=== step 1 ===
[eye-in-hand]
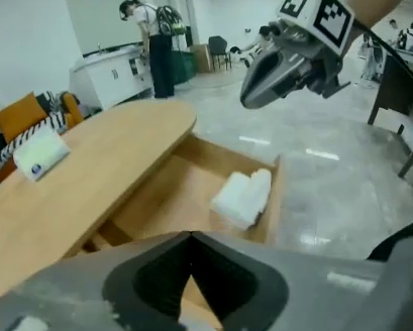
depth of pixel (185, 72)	95.6 in
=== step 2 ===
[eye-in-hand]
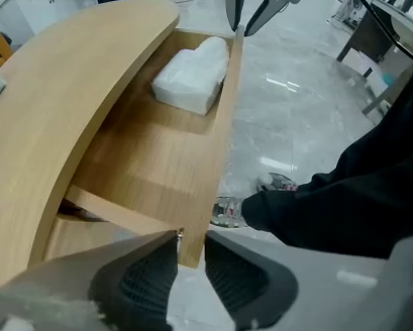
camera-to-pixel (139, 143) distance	7.4 in
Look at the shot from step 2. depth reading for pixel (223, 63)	8.0 in
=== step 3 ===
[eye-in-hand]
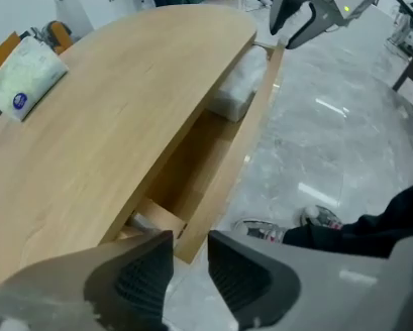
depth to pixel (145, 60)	6.4 in
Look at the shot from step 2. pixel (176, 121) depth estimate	8.0 in
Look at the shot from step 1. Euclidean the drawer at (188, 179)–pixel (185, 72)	105.3 in
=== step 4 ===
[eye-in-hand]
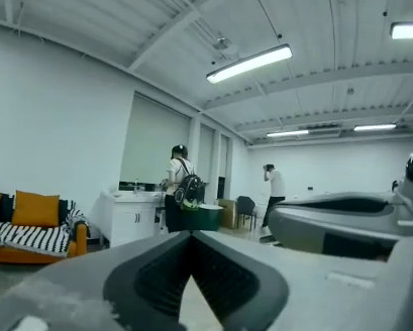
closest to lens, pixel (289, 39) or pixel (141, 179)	Pixel (289, 39)
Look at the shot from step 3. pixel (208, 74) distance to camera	5.5 in
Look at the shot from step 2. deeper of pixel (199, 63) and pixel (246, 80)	Pixel (246, 80)
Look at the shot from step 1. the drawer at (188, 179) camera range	15.3 in
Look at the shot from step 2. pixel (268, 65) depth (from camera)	34.5 in
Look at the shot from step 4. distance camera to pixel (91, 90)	62.8 in
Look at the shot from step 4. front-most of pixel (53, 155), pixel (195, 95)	Pixel (53, 155)
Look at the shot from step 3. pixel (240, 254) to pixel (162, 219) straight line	3.1 in
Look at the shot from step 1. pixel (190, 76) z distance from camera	104.1 in
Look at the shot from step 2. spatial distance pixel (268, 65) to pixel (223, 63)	36.6 in
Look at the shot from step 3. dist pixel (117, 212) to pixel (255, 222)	17.7 in
